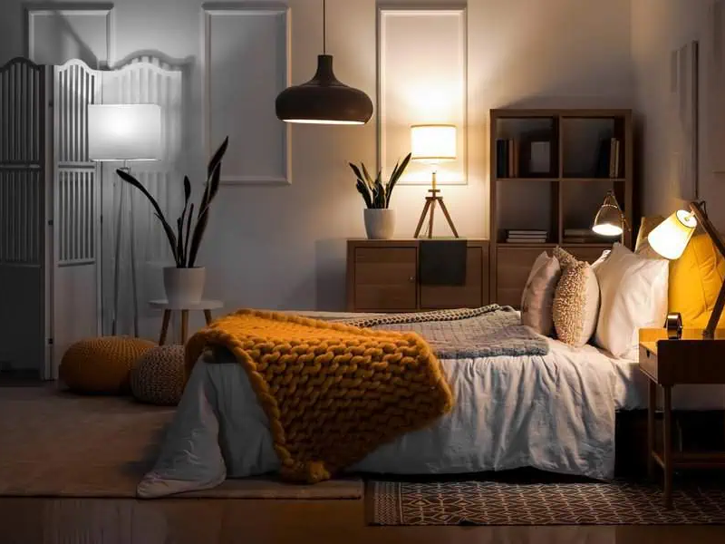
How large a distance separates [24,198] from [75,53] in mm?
1057

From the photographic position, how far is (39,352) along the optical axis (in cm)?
673

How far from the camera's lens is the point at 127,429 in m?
5.18

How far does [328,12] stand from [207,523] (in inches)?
165

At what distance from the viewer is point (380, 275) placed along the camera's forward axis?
6573 millimetres

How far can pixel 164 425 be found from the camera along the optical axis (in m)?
5.27

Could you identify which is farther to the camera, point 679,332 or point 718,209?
point 718,209

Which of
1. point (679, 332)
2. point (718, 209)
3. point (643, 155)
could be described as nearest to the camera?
point (679, 332)

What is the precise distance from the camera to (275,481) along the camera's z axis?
13.7 ft

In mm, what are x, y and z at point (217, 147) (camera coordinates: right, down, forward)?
(-934, -805, 7084)

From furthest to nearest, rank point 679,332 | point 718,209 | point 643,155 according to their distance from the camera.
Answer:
point 643,155
point 718,209
point 679,332

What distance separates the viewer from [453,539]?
3562 millimetres

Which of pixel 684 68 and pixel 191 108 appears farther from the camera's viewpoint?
pixel 191 108

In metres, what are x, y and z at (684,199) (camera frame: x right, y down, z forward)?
(1.63, -0.36, 5.52)

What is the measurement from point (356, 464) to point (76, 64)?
375 cm

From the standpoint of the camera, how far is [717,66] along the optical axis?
483cm

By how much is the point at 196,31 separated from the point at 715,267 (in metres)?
3.97

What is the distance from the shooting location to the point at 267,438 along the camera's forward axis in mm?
4180

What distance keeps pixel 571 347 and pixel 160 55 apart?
12.3ft

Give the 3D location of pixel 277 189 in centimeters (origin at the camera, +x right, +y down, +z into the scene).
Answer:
(-55, -54, 708)

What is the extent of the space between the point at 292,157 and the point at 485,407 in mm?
3269

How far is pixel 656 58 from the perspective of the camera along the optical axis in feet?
20.4

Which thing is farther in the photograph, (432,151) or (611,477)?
(432,151)
